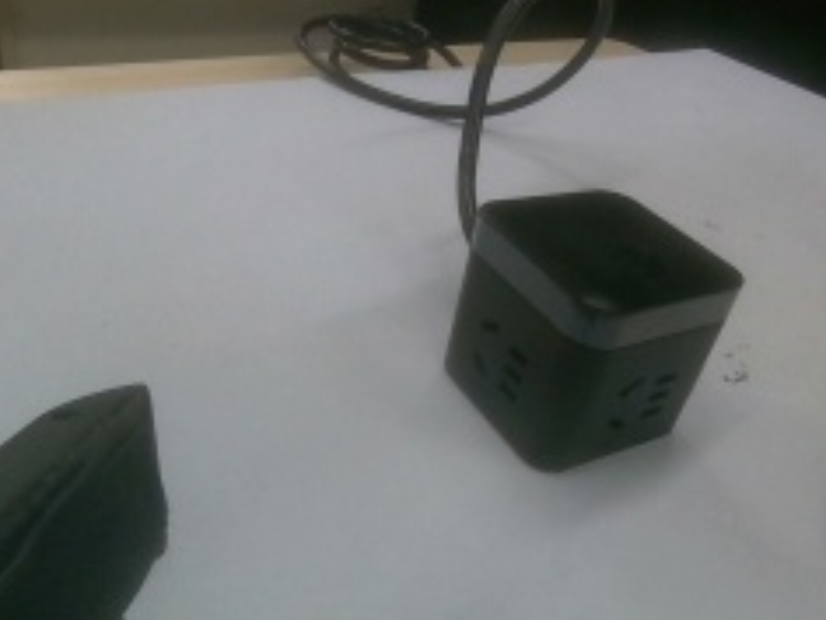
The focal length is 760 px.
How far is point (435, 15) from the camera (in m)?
1.670
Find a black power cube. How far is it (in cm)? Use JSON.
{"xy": [596, 295], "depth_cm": 18.8}
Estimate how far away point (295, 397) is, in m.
0.228
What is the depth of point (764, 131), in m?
0.513
